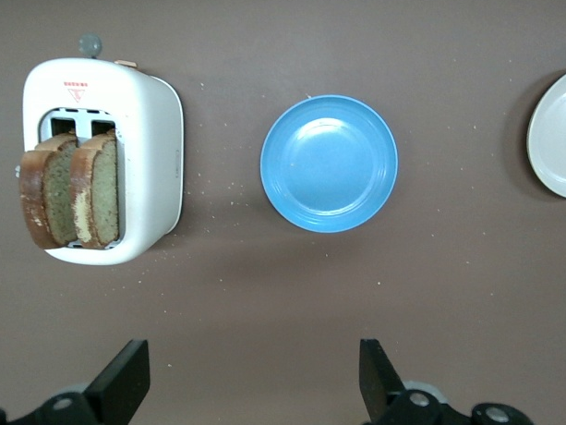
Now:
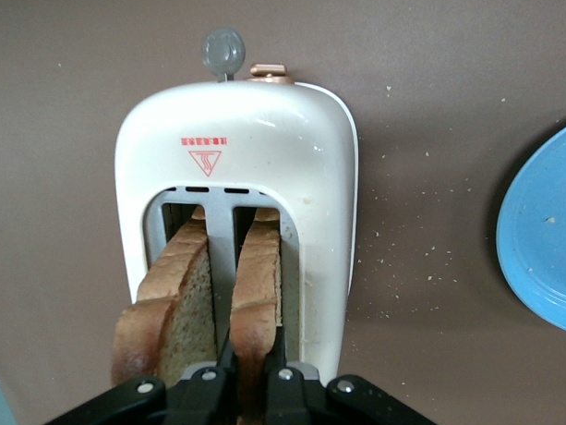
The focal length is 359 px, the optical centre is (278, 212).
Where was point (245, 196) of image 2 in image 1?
[97, 115]
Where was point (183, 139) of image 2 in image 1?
[64, 82]
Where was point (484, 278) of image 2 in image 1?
[262, 203]
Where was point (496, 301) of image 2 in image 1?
[270, 218]
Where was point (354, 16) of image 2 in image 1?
[181, 41]
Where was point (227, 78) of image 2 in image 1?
[91, 57]
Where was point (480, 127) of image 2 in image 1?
[253, 110]
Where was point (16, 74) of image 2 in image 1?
out of view
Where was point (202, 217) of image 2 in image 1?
[74, 129]
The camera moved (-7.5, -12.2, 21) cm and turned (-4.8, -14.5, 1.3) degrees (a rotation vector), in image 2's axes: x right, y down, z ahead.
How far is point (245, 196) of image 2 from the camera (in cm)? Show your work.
In image 1: (97, 115)
Lens distortion: small
Corrected for the turn = (97, 115) rotated by (4.8, 14.5, -1.3) degrees = (195, 95)
Shift in y = 95 - 196 = -101 px
Pixels from centre = 95 - 212 = -117 px
Depth = (focal length · move down - pixels from centre · move ahead) / shift = (359 · (-12.2) - (-117) · 21) / (-101) = (-4379.8 - (-2457)) / (-101) = -1922.8 / (-101) = 19.0 cm
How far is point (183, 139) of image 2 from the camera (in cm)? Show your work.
In image 1: (64, 82)
Lens distortion: small
Corrected for the turn = (64, 82) rotated by (4.8, 14.5, -1.3) degrees = (166, 67)
Shift in y = 67 - 139 = -72 px
Pixels from centre = 67 - 212 = -145 px
Depth = (focal length · move down - pixels from centre · move ahead) / shift = (359 · (-12.2) - (-145) · 21) / (-72) = (-4379.8 - (-3045)) / (-72) = -1334.8 / (-72) = 18.5 cm
